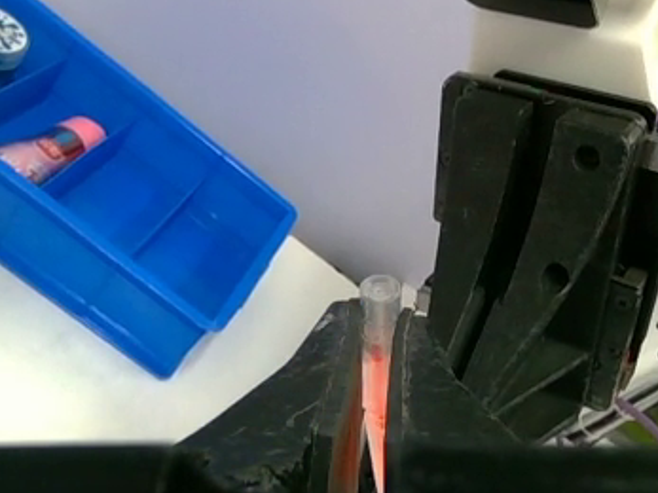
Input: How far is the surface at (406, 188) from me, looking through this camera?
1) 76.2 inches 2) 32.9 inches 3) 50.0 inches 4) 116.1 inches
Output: 2
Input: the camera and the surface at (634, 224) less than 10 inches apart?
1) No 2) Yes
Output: 2
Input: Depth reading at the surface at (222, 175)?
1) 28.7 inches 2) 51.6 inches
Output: 1
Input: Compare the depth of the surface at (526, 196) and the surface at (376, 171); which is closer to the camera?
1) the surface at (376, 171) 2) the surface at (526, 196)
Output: 2
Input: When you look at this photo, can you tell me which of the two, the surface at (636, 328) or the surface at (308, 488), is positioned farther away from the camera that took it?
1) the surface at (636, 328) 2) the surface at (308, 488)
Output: 1
